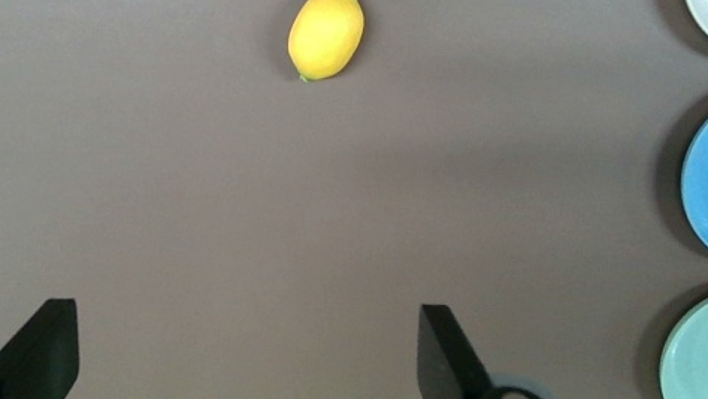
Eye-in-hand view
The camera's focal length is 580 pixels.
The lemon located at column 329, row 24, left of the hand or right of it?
Right
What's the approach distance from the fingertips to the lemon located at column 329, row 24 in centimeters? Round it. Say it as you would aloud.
Thirty-seven centimetres
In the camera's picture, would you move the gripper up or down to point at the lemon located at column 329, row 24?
Up
